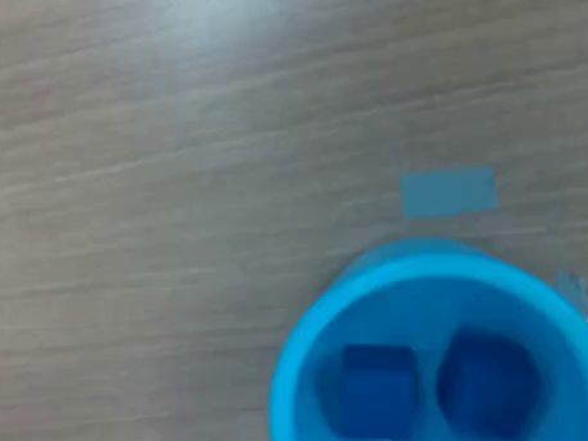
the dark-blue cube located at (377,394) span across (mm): 26
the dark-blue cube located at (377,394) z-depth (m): 0.273
